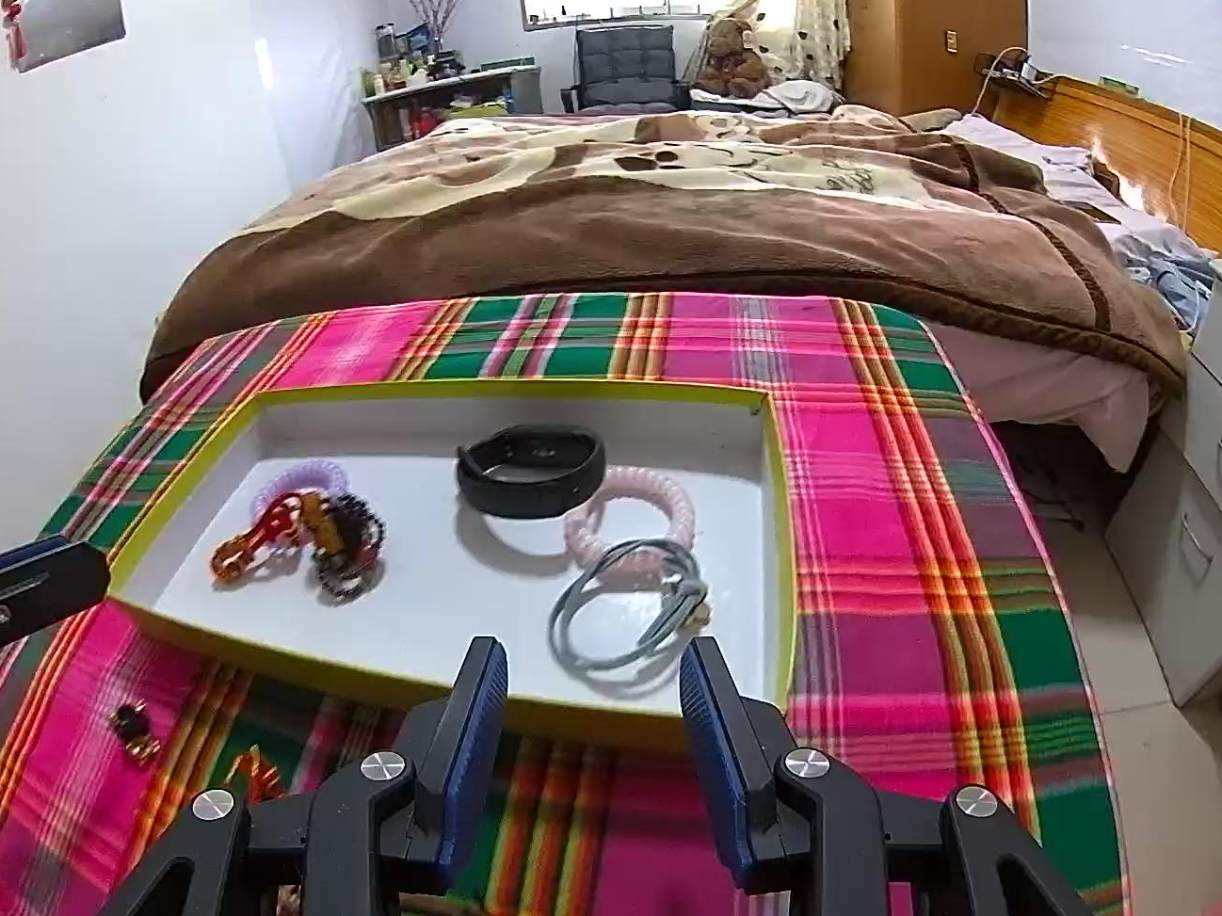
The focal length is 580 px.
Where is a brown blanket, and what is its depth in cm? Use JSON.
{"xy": [846, 202], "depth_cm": 74.4}
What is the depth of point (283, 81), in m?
1.519
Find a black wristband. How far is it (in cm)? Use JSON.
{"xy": [558, 449], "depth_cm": 25.1}
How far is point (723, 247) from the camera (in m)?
0.637
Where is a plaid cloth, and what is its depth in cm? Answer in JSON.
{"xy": [940, 674], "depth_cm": 16.9}
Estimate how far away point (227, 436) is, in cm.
27.3
